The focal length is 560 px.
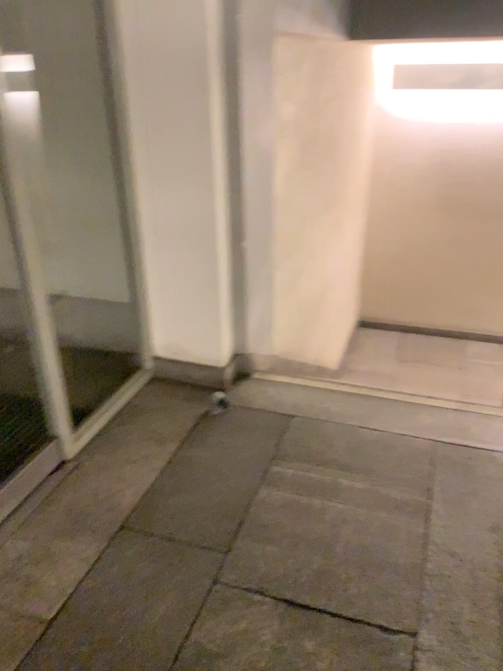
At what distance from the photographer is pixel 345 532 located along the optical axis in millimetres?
1748

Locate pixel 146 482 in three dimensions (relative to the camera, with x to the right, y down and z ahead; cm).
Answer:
(-36, 54, 197)

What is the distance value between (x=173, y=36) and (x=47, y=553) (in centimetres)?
182

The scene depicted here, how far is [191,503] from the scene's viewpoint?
1.88m

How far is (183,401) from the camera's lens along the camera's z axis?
97.0 inches

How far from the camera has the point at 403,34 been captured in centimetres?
370

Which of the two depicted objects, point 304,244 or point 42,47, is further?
point 304,244

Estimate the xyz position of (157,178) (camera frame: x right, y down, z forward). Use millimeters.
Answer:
(-369, -593, 2219)

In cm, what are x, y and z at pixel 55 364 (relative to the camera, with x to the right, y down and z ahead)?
(-72, 13, 207)

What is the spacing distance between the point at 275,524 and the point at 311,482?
0.78ft

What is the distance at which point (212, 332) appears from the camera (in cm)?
252

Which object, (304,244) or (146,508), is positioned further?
(304,244)

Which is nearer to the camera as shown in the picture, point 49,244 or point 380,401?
point 380,401

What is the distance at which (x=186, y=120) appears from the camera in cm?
215

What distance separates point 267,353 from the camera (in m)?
3.00

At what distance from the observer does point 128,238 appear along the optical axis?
2.55m

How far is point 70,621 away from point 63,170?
5.93 feet

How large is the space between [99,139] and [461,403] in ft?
6.27

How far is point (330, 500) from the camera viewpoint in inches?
73.8

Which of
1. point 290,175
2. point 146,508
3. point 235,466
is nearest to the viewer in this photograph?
point 146,508

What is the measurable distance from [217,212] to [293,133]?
1.99 ft

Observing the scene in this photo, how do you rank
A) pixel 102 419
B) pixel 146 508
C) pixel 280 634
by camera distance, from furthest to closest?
pixel 102 419 > pixel 146 508 > pixel 280 634

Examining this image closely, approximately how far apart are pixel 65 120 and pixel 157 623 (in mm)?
1970
